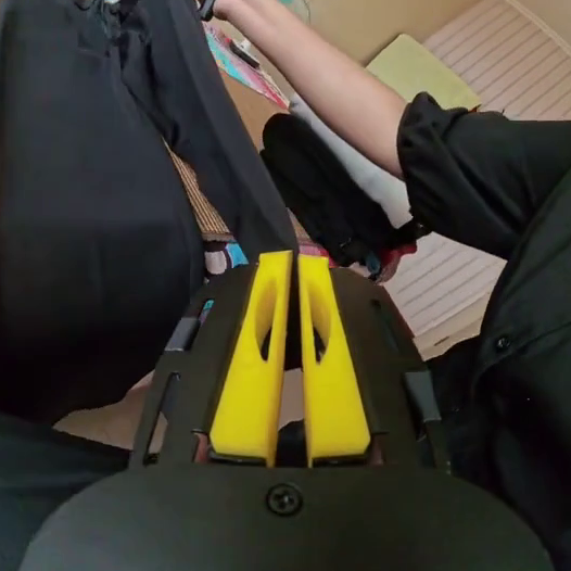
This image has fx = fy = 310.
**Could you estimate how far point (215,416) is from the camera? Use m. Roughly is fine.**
It's roughly 0.07 meters from the lens.

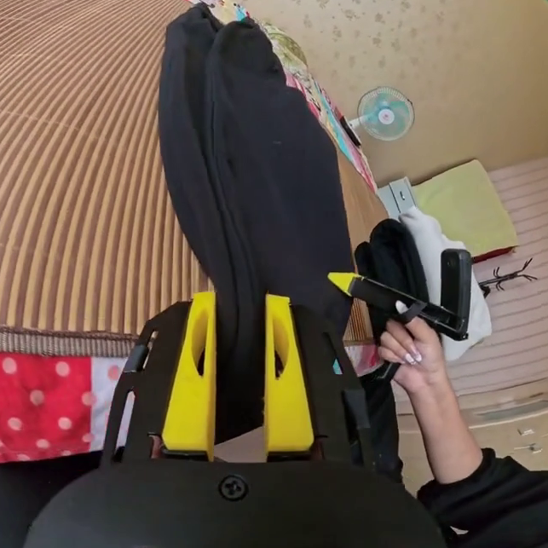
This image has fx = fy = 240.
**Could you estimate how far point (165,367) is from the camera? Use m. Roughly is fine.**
It's roughly 0.07 meters from the lens.

